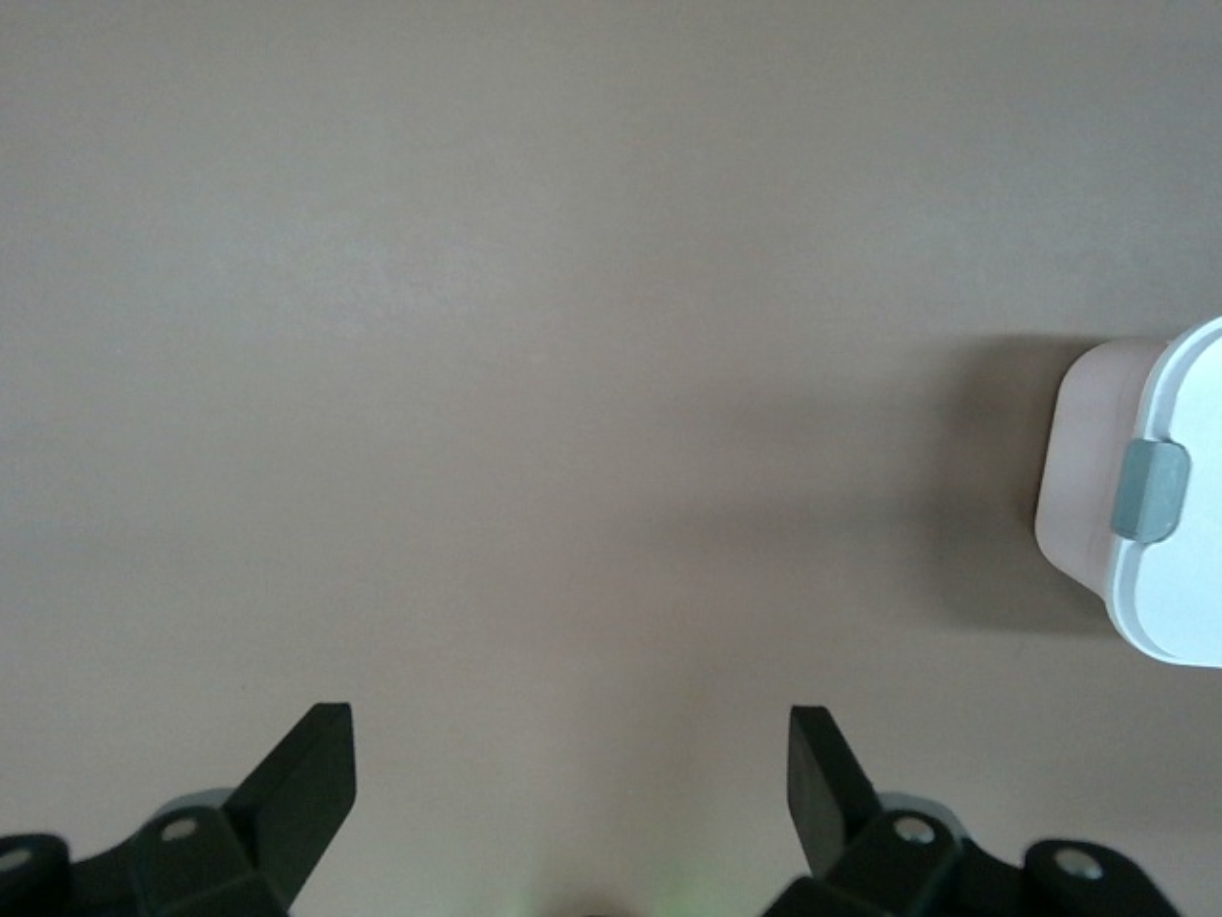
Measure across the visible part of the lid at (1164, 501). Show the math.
True size ≈ 20.7 cm
Opposite edges: (1164, 352), (1164, 660)
Apparent size = 660 − 352 = 308 px
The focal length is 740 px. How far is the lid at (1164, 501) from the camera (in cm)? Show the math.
Depth = focal length × true size / apparent size = 740 × 20.7 / 308 = 49.7 cm
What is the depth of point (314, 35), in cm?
54.5
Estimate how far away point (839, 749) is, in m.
0.13
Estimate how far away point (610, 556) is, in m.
0.63
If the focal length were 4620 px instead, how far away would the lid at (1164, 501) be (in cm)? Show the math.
Depth = focal length × true size / apparent size = 4620 × 20.7 / 308 = 310.5 cm
